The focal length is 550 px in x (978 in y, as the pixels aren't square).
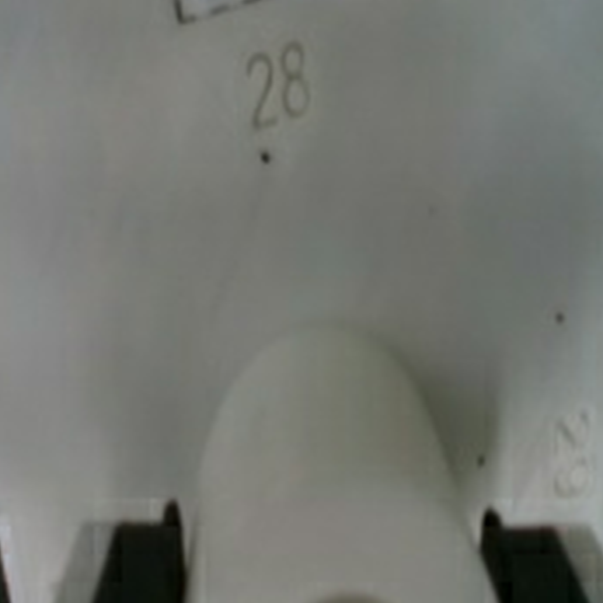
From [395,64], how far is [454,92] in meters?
0.010

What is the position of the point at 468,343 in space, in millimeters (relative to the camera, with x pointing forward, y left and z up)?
(98, -30, -4)

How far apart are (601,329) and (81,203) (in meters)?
0.090

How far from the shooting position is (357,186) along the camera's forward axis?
0.091m

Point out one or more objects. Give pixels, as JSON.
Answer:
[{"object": "short white cylindrical leg", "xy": [318, 444]}]

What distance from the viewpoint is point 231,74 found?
0.086 m

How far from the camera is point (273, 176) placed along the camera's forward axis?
90 mm

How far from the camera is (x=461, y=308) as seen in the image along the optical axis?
9.6cm

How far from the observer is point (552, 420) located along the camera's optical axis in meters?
0.102

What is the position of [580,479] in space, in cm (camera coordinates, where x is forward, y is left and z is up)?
(10.4, -5.2, -1.9)

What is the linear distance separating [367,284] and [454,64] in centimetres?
2.5

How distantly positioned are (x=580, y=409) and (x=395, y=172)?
0.043m

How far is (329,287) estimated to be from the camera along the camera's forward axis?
0.094 m

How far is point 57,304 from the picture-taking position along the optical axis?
0.092 metres

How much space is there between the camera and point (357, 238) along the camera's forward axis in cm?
9.3
